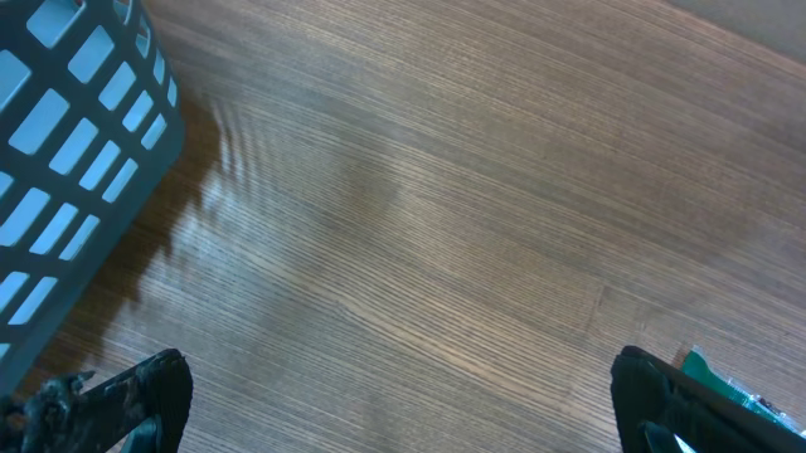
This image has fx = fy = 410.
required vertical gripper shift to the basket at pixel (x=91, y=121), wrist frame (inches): up 1.3
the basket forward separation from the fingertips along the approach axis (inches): 4.6
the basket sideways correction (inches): left 5.6
